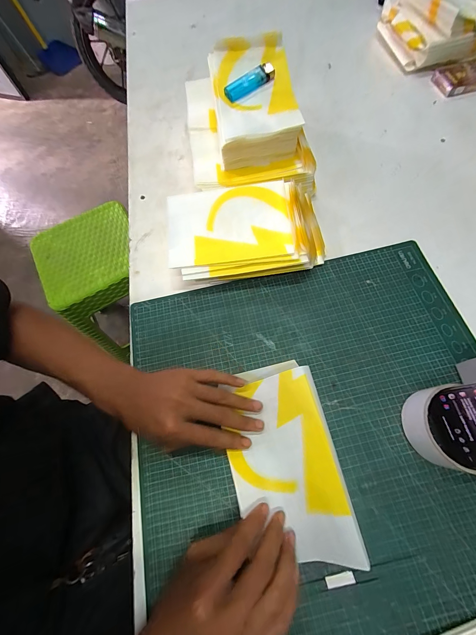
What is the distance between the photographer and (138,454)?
12.46 inches

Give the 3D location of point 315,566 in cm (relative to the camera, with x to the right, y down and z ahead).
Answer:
(7.9, 25.2, 26.8)

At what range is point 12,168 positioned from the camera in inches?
66.00

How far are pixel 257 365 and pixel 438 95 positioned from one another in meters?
0.691

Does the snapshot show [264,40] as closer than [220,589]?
No

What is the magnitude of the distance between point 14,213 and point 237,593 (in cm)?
203.9

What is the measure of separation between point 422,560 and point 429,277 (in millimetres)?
338

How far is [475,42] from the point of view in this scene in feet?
1.750

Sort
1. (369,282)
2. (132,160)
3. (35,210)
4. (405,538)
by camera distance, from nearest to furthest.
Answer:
(405,538) < (369,282) < (132,160) < (35,210)

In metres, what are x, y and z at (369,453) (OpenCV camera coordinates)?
(0.150, 0.155, 0.300)

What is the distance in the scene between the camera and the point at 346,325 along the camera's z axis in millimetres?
360

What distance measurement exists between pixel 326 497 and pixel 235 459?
3.76 inches

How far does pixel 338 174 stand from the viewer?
48.2 centimetres

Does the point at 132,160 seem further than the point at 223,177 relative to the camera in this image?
Yes

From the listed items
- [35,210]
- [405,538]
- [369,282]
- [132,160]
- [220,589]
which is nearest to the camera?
[220,589]

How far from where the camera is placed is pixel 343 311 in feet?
1.207

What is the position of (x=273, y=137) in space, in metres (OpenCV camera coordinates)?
(0.051, -0.261, 0.371)

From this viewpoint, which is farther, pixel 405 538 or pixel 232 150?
pixel 232 150

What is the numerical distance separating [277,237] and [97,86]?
7.675ft

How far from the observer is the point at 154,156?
0.531 meters

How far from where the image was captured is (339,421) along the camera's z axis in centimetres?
31.7

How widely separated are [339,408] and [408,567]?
15.3 centimetres

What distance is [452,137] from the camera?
49.2 centimetres
